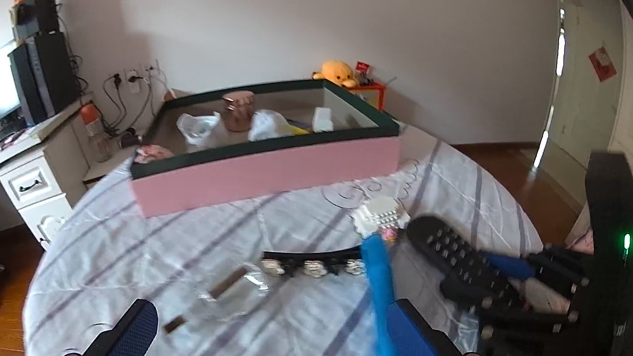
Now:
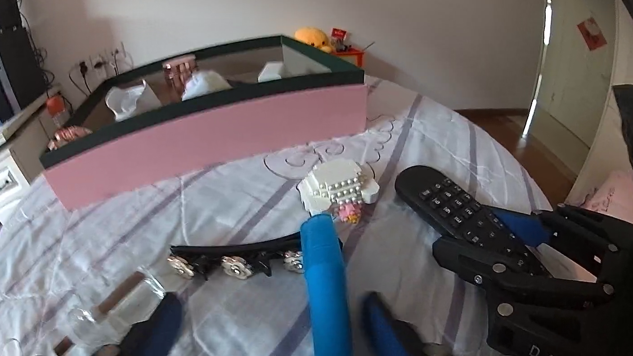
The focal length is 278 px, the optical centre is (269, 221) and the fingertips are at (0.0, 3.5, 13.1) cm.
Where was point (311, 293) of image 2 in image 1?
[372, 283]
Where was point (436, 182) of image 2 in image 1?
[440, 229]
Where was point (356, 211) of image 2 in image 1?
[394, 234]
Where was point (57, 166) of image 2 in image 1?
[144, 179]
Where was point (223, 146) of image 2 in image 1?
[288, 178]
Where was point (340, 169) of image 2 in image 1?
[384, 204]
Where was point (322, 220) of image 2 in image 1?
[376, 238]
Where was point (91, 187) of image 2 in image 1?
[173, 199]
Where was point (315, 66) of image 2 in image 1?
[356, 114]
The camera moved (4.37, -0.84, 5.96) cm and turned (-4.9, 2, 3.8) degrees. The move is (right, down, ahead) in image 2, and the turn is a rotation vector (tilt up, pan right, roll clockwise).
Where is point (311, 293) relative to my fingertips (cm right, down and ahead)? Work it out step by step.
Same point in image 1: (372, 283)
Lens distortion: too large to triangulate
Estimated depth ~ 10.4 cm
Right of the camera = (x - centre x) * depth / focal length = (311 - 269) * 10.4 / 278 = 1.6 cm
Down from the camera = (y - centre y) * depth / focal length = (293 - 221) * 10.4 / 278 = 2.7 cm
Offset = (right, down, depth) - fingertips = (1.6, 2.7, 10.4) - (0.0, 3.5, 13.1) = (1.6, -0.8, -2.7) cm
Between the fingers? maybe
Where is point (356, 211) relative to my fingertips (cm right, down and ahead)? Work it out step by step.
Same point in image 1: (394, 234)
Lens distortion: too large to triangulate
Estimated depth ~ 15.1 cm
Right of the camera ~ 4.9 cm
Down from the camera ~ -0.5 cm
Offset = (right, down, depth) - fingertips = (4.9, -0.5, 15.1) - (0.0, 3.5, 13.1) = (4.9, -4.0, 2.0) cm
Between the fingers? no
